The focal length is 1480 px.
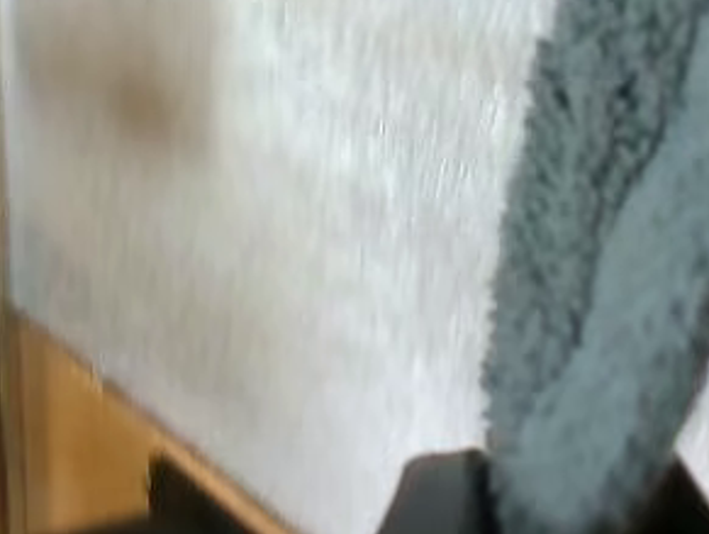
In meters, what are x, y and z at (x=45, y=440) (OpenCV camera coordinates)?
(-0.117, 0.066, 0.583)

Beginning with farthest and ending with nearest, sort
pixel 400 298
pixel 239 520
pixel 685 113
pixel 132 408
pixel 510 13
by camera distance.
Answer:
pixel 132 408
pixel 239 520
pixel 400 298
pixel 510 13
pixel 685 113

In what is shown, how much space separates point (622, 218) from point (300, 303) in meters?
0.296

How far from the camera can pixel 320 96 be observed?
36.8cm

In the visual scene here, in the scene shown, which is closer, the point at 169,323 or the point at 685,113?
the point at 685,113

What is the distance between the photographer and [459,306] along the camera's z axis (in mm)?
331

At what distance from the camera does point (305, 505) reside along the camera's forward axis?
1.346 ft

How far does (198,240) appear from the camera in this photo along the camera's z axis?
0.440 meters

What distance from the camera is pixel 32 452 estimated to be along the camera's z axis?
597mm

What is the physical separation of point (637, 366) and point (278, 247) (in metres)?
0.304

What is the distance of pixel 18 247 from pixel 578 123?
1.607 feet

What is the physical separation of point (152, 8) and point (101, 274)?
0.106m

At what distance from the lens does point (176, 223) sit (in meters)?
0.449

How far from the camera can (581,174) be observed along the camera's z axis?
0.337 feet

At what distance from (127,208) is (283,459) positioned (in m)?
0.109

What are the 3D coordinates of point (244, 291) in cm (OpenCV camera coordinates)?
(-3.1, 0.7, 41.9)

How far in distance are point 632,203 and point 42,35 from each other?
440mm

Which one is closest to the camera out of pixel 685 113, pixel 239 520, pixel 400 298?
pixel 685 113

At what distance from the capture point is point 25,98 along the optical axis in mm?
538

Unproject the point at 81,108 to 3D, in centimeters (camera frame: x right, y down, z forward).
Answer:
(-8.9, -5.2, 49.8)

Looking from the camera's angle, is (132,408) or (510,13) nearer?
(510,13)

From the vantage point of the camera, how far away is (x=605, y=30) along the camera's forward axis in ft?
0.335

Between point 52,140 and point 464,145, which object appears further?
point 52,140
